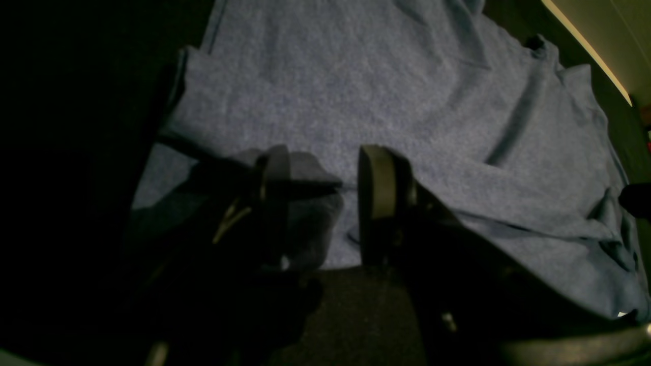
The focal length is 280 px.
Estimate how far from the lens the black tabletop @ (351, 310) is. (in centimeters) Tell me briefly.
In this image, the depth of the black tabletop @ (351, 310) is roughly 13.8 cm.

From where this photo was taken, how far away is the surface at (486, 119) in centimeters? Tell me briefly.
The distance between the lens and the surface at (486, 119) is 24.5 cm.

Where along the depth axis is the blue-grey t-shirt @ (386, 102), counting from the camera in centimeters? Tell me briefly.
The blue-grey t-shirt @ (386, 102) sits 19.2 cm from the camera.

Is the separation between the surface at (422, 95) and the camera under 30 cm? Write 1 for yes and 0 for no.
1

